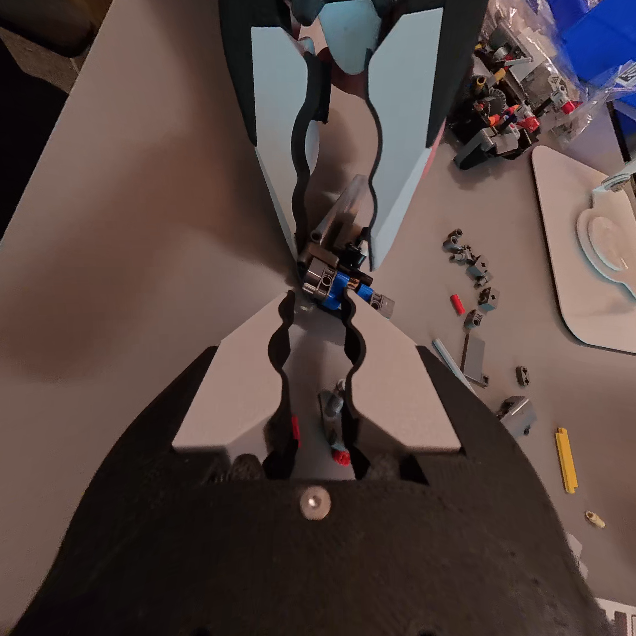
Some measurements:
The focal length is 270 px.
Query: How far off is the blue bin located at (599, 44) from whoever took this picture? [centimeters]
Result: Roughly 34.4 centimeters from the viewpoint.
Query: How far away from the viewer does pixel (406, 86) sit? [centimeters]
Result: Roughly 10.4 centimeters from the viewpoint.
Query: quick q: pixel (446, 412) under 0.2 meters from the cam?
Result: Yep
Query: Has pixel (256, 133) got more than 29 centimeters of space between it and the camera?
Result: Nope
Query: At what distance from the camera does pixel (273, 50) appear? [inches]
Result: Close to 4.3 inches.
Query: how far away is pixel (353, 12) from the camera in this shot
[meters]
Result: It's roughly 0.108 meters from the lens.
